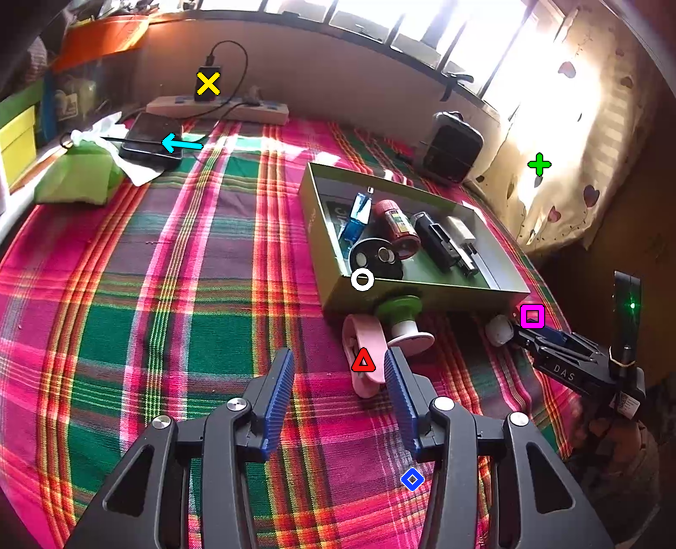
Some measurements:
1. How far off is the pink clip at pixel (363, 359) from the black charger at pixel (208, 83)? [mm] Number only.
471
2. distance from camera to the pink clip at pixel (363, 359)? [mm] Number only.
135
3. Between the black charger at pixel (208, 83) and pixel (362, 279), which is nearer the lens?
pixel (362, 279)
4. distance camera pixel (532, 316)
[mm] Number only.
280
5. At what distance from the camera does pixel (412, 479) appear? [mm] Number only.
117
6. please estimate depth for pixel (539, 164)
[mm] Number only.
468
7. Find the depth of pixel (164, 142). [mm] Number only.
209
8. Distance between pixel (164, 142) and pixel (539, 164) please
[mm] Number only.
781
